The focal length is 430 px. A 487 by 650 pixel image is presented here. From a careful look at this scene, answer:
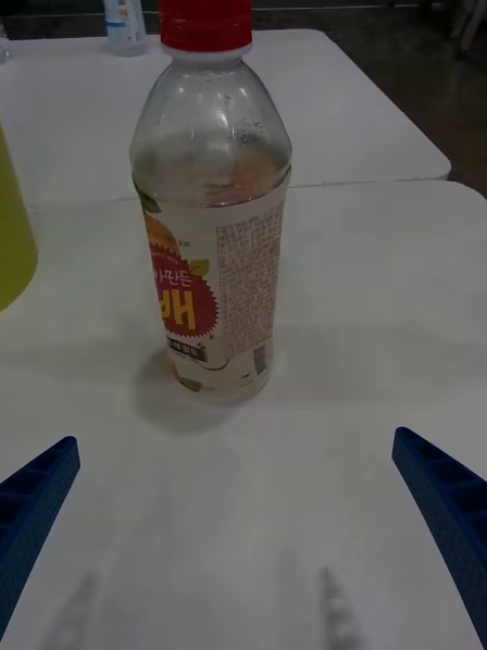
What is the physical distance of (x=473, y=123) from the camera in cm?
238.4

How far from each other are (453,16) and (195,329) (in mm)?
4397

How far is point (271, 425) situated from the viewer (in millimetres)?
251

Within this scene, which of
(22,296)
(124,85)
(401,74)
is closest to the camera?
(22,296)

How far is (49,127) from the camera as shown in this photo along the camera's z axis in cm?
51.9

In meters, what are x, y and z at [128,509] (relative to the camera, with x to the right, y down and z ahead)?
(-0.059, 0.094, 0.216)

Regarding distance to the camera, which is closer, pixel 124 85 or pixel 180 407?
pixel 180 407

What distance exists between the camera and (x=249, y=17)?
5.47 inches

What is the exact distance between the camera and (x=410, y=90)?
9.109 feet

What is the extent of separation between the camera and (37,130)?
0.51 metres

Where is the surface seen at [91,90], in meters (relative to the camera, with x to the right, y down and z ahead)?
(-0.217, -0.336, 0.600)

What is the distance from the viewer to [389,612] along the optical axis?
0.18 meters

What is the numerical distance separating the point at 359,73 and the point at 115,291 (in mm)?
578

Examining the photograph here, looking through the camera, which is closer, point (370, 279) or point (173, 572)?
point (173, 572)

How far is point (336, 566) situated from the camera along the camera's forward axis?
7.81 inches

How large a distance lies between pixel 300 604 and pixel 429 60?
156.21 inches

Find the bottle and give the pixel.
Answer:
[212, 190]

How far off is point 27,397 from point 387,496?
0.22 m
